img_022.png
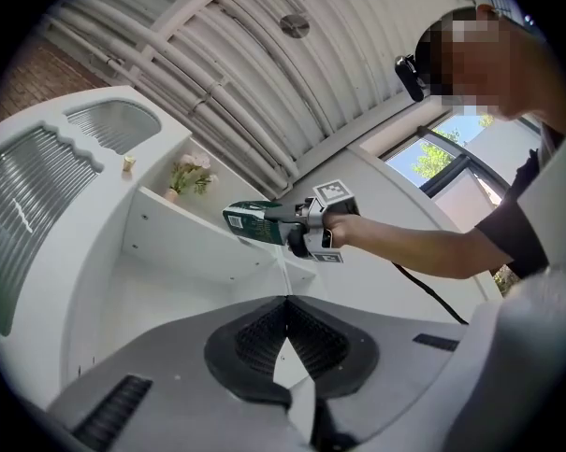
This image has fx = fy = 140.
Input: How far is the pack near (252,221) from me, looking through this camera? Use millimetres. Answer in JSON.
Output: {"result_mm": 321}
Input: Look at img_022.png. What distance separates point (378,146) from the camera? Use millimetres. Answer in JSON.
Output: {"result_mm": 1288}
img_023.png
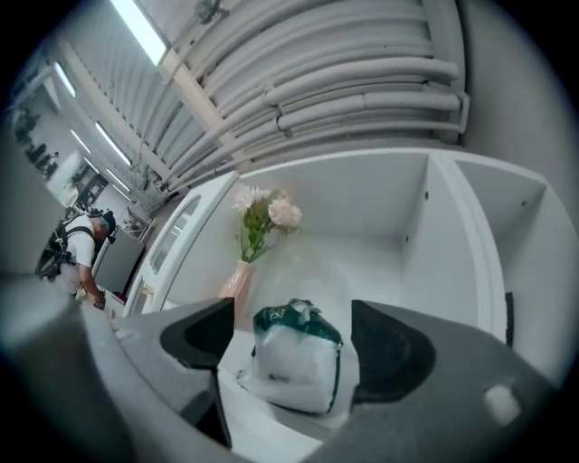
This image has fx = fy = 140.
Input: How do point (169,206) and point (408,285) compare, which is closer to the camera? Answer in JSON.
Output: {"result": "point (408,285)"}
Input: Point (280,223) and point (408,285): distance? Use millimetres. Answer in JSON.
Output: {"result_mm": 282}
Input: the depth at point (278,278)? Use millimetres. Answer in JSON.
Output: {"result_mm": 375}
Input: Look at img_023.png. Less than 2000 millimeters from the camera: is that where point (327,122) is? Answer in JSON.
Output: {"result": true}
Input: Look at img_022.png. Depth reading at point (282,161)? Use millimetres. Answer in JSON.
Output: {"result_mm": 1171}
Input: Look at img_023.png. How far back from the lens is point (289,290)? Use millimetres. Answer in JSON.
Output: {"result_mm": 342}
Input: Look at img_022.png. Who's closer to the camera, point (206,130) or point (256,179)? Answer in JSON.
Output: {"result": "point (206,130)"}
